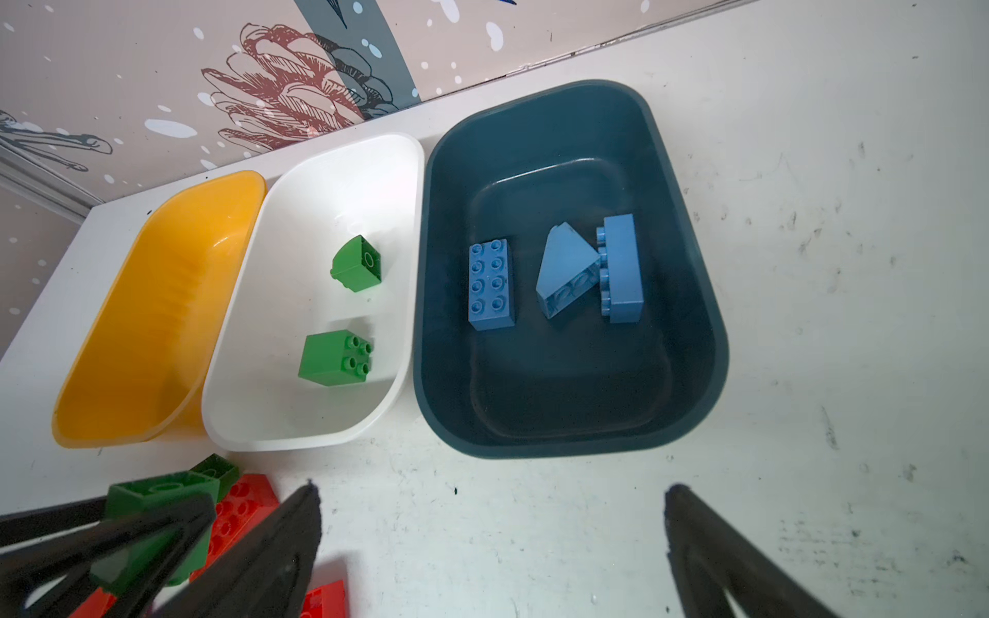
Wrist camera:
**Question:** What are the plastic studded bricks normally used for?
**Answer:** Building toys by snapping them together

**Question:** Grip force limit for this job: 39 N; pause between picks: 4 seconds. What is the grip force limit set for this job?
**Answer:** 39 N

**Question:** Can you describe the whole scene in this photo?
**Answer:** Three open bins, one yellow, one white and one dark teal, stand side by side on a scuffed white table against a patterned wall. The white bin holds two green toy bricks, the dark teal bin holds three blue ones, and the yellow bin looks empty. Dark gripper parts show along the bottom edge, with green and red bricks at the lower left.

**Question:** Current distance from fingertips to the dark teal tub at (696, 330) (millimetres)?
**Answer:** 146mm

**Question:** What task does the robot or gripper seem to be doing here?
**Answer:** Sorting toy bricks into bins by colour

